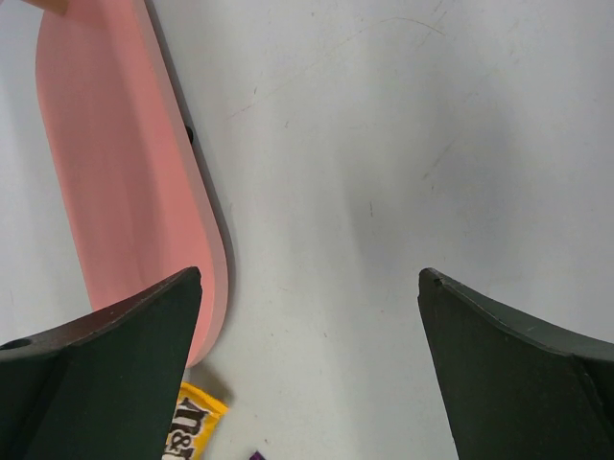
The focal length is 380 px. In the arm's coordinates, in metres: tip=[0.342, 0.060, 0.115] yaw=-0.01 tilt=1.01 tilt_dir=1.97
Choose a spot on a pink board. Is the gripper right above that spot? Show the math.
Pink board: pixel (137, 203)
Spot straight below the gripper: (394, 260)
Error right in the picture: about -0.214 m
Error up in the picture: about 0.043 m
Picture right, in the arm's axes = (cos(yaw), sin(yaw)) = (cos(-0.01), sin(-0.01)) = (1.000, -0.010)
Picture up, in the arm's axes = (-sin(yaw), cos(yaw)) = (0.010, 1.000)
Move = error right * picture right + error up * picture up = -0.214 * (1.000, -0.010) + 0.043 * (0.010, 1.000) = (-0.214, 0.045) m
New position = tip + move = (0.342, 0.060) + (-0.214, 0.045) = (0.128, 0.105) m
Distance to move = sqrt((-0.214)^2 + 0.045^2) = 0.219 m
Lined up (within 0.02 m)? 0.219 >= 0.02, so no
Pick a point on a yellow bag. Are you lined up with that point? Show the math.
Yellow bag: pixel (199, 411)
Spot straight below the gripper: (394, 260)
Error right in the picture: about -0.161 m
Error up in the picture: about -0.128 m
Picture right, in the arm's axes = (cos(yaw), sin(yaw)) = (cos(-0.01), sin(-0.01)) = (1.000, -0.010)
Picture up, in the arm's axes = (-sin(yaw), cos(yaw)) = (0.010, 1.000)
Move = error right * picture right + error up * picture up = -0.161 * (1.000, -0.010) + (-0.128) * (0.010, 1.000) = (-0.162, -0.126) m
New position = tip + move = (0.342, 0.060) + (-0.162, -0.126) = (0.180, -0.066) m
Distance to move = sqrt((-0.162)^2 + (-0.126)^2) = 0.205 m
Lined up (within 0.02 m)? 0.205 >= 0.02, so no
